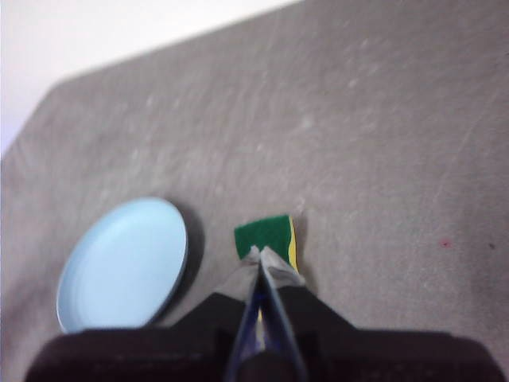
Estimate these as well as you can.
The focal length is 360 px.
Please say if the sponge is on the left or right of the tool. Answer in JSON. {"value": "right"}
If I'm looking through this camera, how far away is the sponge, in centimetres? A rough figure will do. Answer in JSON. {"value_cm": 39}
